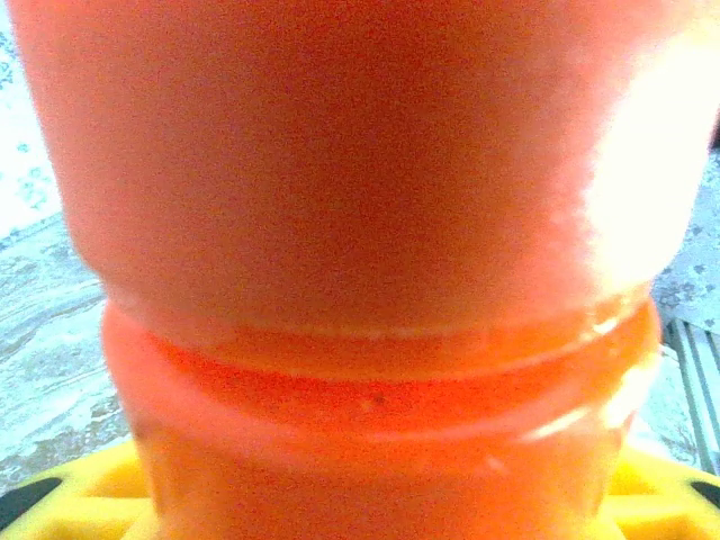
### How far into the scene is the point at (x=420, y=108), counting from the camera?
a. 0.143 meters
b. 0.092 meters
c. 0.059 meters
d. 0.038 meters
d.

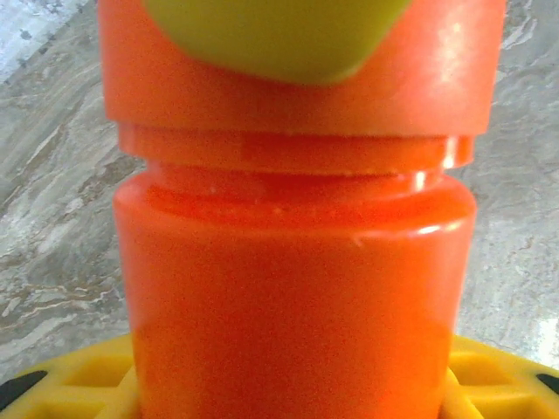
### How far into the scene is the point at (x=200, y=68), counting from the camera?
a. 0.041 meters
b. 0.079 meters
a.

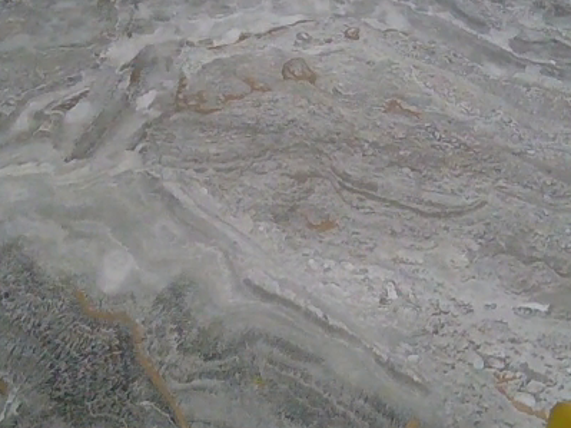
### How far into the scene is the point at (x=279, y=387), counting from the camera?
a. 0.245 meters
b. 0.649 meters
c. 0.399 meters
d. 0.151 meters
d.

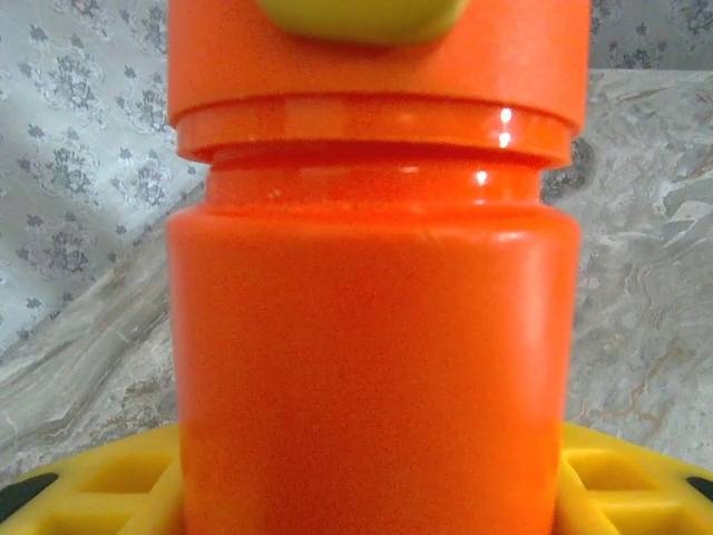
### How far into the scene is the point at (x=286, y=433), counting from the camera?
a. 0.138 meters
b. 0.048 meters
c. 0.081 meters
b.

